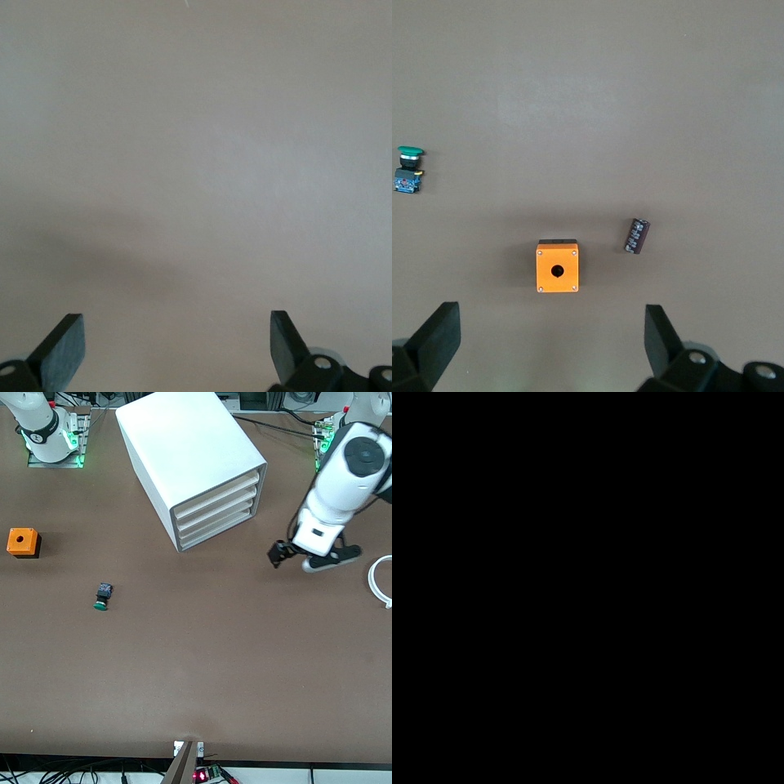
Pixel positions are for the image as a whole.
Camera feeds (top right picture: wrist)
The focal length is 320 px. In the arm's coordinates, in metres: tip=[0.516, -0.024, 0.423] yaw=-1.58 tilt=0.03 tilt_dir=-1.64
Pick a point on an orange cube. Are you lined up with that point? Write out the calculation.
Orange cube: pixel (558, 265)
Where the gripper would land: (561, 202)
Offset right in the image ≈ -0.008 m
Offset up in the image ≈ -0.100 m
Image right, in the arm's axes = (cos(yaw), sin(yaw)) = (cos(-1.58), sin(-1.58)) = (-0.009, -1.000)
Image up, in the arm's axes = (-sin(yaw), cos(yaw)) = (1.000, -0.009)
Move = offset right × image right + offset up × image up = -0.008 × (-0.009, -1.000) + (-0.100) × (1.000, -0.009) = (-0.100, 0.009) m
Goal = tip + move = (0.516, -0.024) + (-0.100, 0.009) = (0.416, -0.015) m
Length of the move = √((-0.100)² + 0.009²) = 0.100 m
Lined up (within 0.02 m)? 0.100 ≥ 0.02, so no
